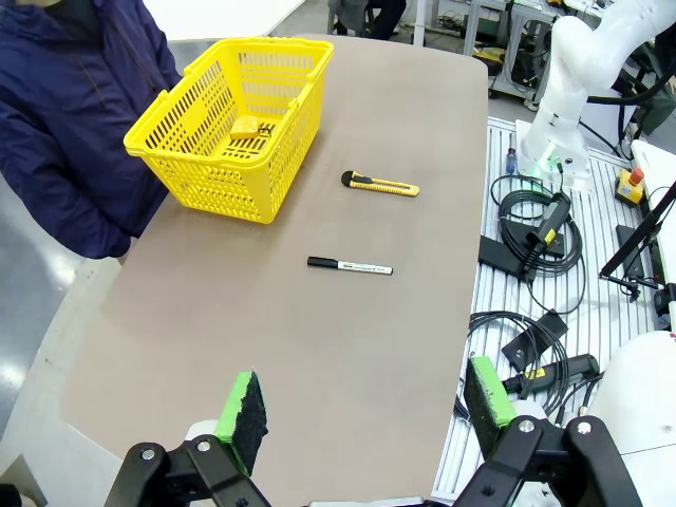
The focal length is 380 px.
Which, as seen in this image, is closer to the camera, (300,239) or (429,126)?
(300,239)

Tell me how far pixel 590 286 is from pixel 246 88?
89.4cm

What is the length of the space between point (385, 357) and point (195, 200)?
0.413 m

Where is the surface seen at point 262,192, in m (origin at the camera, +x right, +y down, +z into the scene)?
(-0.121, -0.120, 0.557)

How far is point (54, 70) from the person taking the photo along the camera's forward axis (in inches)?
18.02

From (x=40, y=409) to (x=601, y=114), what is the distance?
10.485ft

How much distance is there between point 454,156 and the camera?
73.7cm

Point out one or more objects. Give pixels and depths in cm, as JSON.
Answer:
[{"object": "basket", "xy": [228, 191], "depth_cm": 56.5}, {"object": "round yellow tape measure", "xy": [246, 128], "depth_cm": 75.8}]

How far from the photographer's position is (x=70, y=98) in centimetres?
50.7

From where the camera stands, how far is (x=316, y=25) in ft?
8.975

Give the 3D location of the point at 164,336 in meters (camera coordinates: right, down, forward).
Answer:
(-0.283, 0.101, 0.554)

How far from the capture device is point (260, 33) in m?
1.093

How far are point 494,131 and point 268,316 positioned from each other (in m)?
0.865

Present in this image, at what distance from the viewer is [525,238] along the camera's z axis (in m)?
0.783

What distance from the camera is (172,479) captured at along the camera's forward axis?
0.091 metres

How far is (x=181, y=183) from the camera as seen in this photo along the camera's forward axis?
58.1 cm

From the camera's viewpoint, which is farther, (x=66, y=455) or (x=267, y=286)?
(x=66, y=455)

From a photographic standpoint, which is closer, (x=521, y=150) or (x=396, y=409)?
(x=396, y=409)
